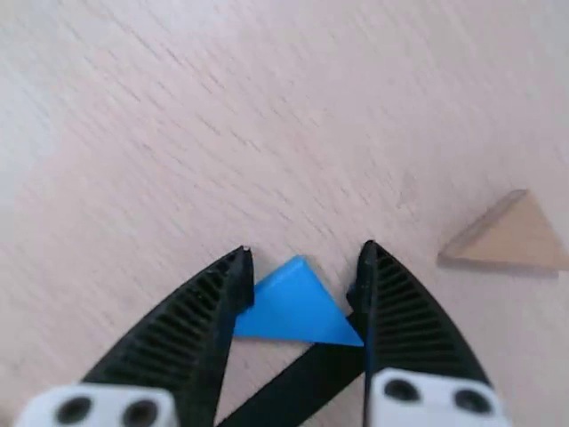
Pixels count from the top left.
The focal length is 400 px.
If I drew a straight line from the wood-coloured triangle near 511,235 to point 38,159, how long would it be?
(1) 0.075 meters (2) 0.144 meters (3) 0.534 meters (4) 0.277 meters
2
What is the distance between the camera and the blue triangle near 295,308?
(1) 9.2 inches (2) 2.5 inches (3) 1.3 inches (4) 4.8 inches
4
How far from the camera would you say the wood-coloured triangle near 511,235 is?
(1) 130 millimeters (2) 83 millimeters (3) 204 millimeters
1
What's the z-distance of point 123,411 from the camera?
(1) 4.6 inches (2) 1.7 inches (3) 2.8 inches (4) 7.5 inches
3
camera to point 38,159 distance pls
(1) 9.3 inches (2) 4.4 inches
2
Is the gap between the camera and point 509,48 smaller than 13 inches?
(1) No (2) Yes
2
